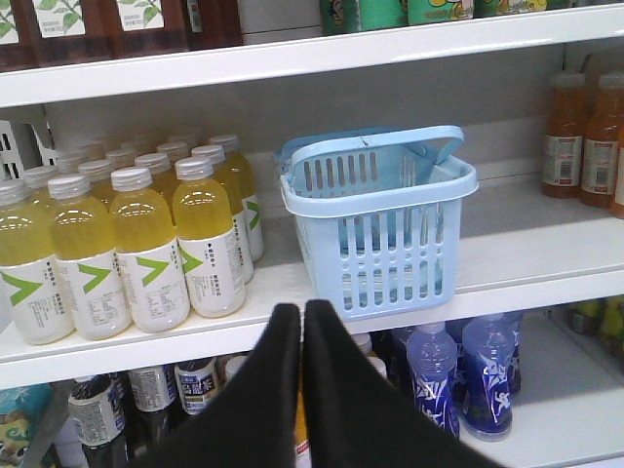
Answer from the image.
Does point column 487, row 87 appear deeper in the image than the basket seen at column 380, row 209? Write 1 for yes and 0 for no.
1

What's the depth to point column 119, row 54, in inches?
~19.5 in

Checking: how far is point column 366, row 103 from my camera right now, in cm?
~83.8 cm

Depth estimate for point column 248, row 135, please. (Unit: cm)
~83.7 cm

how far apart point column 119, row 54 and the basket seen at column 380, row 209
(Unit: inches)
~12.1 in

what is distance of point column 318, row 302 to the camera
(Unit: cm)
~11.2 cm

